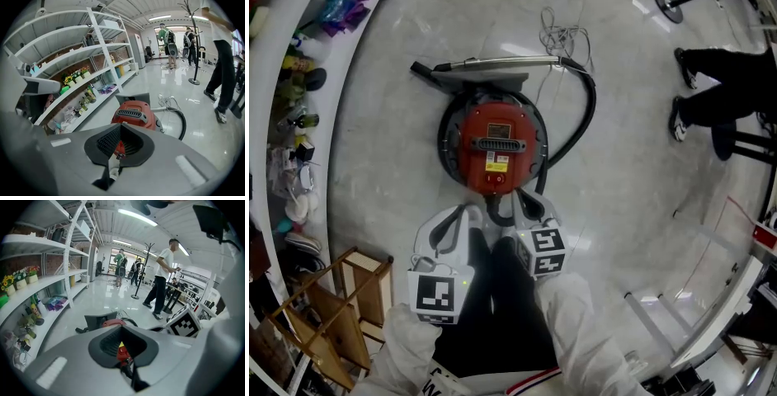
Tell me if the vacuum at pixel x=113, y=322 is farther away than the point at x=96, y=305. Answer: no
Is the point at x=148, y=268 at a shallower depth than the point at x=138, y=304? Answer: no
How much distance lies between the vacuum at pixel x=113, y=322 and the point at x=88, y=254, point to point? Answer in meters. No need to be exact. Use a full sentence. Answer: Measured point to point, the vacuum at pixel x=113, y=322 and the point at x=88, y=254 are 1.8m apart.
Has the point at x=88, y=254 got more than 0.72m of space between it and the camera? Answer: yes
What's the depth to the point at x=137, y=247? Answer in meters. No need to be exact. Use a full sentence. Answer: The point at x=137, y=247 lies at roughly 3.5m from the camera.
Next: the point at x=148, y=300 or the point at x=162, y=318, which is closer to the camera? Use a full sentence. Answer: Comparing how far the point at x=148, y=300 and the point at x=162, y=318 are from the camera, the nearer is the point at x=162, y=318.
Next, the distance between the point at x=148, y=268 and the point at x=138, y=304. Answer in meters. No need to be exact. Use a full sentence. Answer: The segment joining the point at x=148, y=268 and the point at x=138, y=304 has a length of 4.5m.
